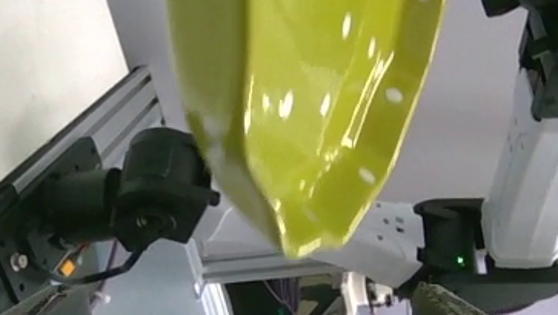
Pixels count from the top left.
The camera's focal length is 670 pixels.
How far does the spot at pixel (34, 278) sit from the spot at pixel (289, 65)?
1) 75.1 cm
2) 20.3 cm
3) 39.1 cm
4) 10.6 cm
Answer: 3)
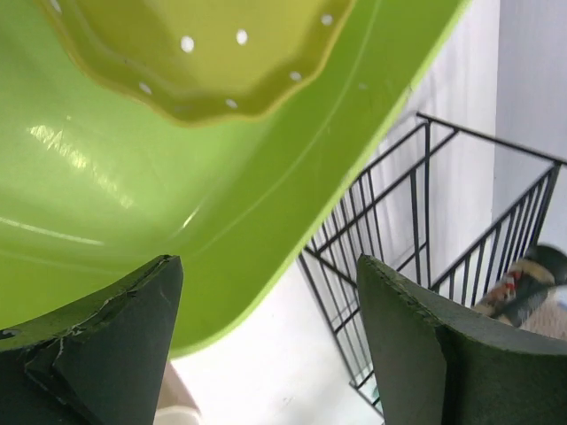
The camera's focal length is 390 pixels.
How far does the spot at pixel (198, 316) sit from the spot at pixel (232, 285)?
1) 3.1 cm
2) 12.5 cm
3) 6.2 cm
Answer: 1)
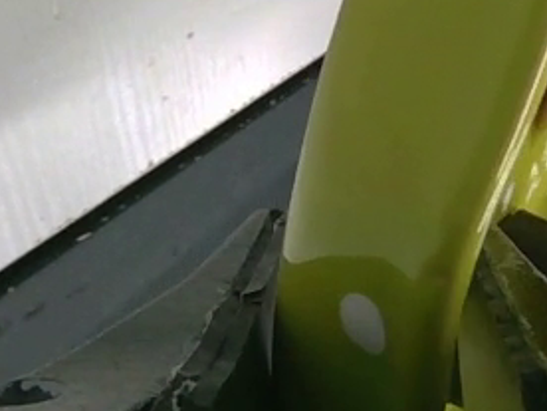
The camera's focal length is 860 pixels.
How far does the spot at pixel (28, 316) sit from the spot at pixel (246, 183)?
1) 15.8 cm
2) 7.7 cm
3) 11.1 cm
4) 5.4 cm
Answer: 3)
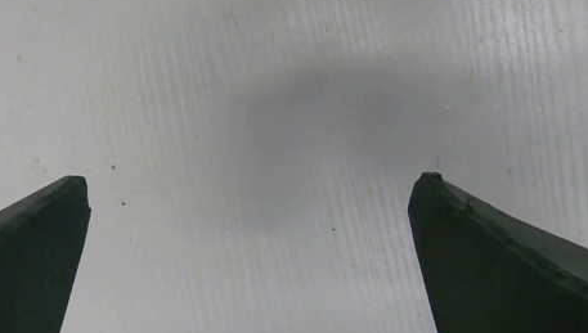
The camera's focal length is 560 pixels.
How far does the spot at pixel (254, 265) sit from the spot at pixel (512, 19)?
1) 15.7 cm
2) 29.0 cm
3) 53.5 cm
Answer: 1)
